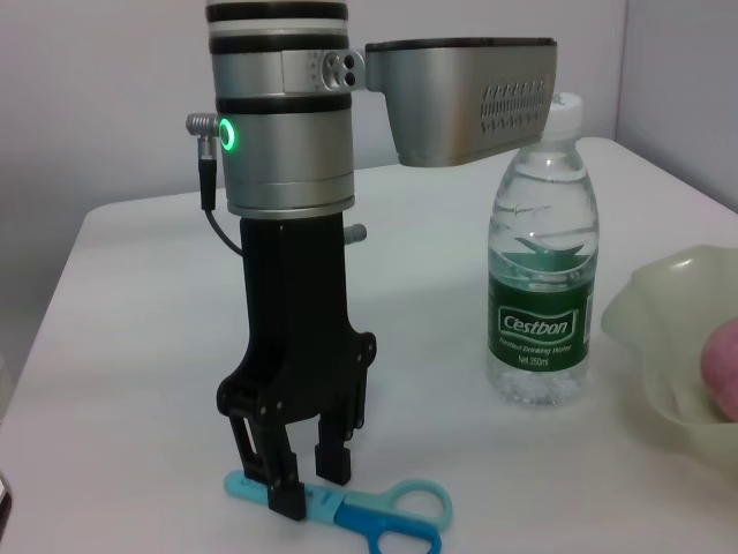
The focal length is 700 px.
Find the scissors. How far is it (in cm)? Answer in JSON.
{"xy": [367, 514], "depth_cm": 34.7}
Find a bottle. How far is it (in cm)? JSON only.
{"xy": [544, 225], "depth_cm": 36.5}
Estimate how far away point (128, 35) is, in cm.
70.1
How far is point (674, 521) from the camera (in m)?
0.34
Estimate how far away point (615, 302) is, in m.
0.41
